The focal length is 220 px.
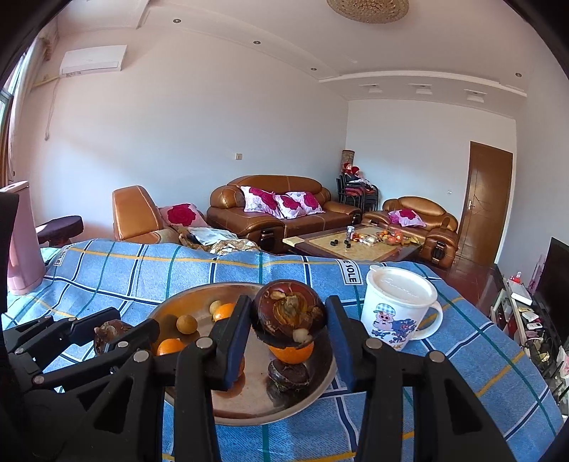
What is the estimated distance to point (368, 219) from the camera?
3259 mm

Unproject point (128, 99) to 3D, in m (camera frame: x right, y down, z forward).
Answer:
(-1.726, -1.586, 1.496)

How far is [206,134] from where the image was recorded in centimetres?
232.6

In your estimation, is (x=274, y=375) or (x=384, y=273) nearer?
(x=274, y=375)

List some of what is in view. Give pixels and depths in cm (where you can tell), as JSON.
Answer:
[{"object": "pink jug", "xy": [20, 242]}, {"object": "white lidded mug", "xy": [400, 309], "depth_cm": 21.6}]

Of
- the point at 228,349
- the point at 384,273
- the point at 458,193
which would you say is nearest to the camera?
the point at 228,349

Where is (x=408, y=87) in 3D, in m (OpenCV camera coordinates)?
(2.114, -2.743, 2.637)

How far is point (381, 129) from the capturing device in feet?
11.910

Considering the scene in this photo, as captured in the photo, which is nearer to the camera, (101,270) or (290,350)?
(290,350)

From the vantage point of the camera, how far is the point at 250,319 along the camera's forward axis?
0.112 m

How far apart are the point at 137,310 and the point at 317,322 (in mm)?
316

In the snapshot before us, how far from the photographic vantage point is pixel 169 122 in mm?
1950

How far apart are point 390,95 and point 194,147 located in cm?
369.7

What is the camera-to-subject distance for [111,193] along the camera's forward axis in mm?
1743

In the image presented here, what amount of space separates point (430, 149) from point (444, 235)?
1762mm

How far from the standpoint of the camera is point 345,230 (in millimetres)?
2250

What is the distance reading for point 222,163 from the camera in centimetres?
260.6

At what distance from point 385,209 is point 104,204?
4120 mm
